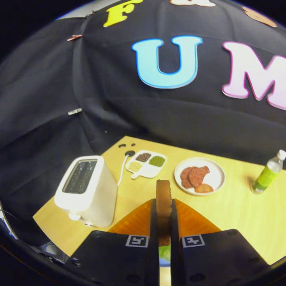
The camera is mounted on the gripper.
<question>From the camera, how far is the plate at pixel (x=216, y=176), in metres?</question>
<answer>0.450 metres.</answer>
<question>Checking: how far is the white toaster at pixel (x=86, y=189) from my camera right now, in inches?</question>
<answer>11.7 inches.</answer>
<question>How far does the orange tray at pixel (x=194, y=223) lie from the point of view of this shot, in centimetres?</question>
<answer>7.8 centimetres.</answer>
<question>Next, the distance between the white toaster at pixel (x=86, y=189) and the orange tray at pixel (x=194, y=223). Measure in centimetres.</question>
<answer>29.5 centimetres.</answer>
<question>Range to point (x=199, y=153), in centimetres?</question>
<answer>61.1 centimetres.</answer>
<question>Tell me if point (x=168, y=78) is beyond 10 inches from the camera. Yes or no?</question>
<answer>Yes.</answer>
